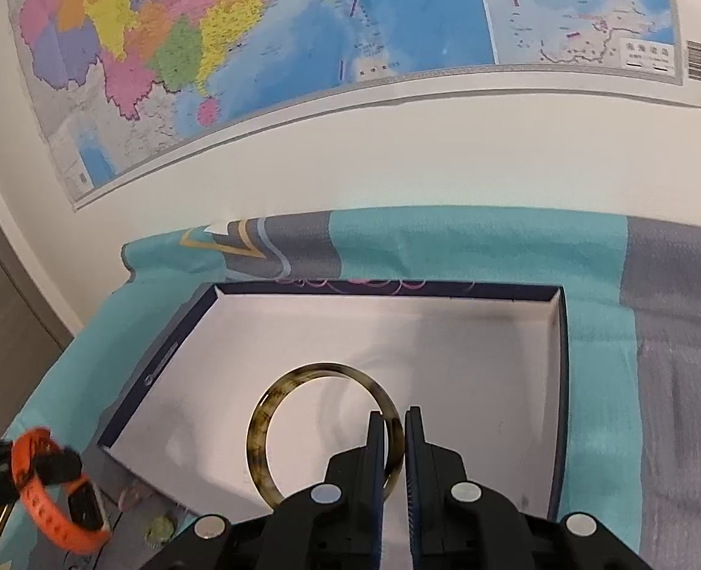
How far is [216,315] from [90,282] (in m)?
0.765

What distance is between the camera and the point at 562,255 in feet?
0.821

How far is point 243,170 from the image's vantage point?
1.226ft

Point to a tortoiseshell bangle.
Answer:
[261,425]

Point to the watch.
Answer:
(51, 509)

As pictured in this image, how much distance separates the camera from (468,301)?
0.237 m

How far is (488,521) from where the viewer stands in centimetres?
6.0

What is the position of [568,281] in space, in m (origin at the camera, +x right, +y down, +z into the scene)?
(0.170, -0.006, 0.256)

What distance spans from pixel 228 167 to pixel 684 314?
446 millimetres

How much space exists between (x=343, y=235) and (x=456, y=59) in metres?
0.182

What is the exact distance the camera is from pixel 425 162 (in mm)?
285

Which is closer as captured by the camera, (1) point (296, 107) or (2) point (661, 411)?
(2) point (661, 411)

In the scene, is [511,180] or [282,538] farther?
[511,180]

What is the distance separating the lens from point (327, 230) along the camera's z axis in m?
0.346

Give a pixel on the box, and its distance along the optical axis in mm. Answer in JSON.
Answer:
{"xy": [450, 335], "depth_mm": 239}

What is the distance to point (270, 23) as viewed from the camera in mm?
254

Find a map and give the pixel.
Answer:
(329, 2)

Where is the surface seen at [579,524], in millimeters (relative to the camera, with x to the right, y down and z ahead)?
(46, 48, 54)

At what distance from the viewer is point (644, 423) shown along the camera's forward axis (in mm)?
143

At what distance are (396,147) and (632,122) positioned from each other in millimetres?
185

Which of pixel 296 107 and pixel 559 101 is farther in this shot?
pixel 296 107
